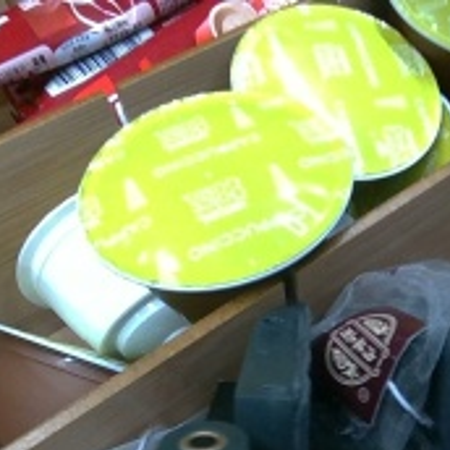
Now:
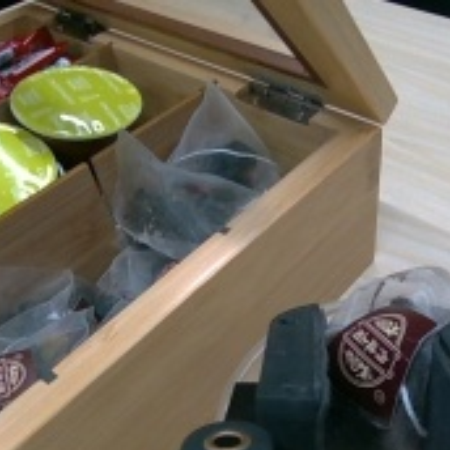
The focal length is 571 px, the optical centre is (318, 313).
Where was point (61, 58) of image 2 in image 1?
out of view
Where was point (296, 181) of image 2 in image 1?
out of view
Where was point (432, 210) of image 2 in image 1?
out of view
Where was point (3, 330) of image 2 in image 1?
hidden
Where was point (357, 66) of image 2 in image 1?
out of view
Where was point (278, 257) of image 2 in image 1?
out of view
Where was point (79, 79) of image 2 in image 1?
out of view
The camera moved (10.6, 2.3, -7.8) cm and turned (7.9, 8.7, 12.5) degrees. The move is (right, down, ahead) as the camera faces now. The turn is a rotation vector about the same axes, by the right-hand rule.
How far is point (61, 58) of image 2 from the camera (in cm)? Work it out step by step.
Same point in image 1: out of view, so can't triangulate
Estimated depth ≈ 28.0 cm
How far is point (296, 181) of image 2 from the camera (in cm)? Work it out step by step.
Same point in image 1: out of view, so can't triangulate
Estimated depth ≈ 20.0 cm
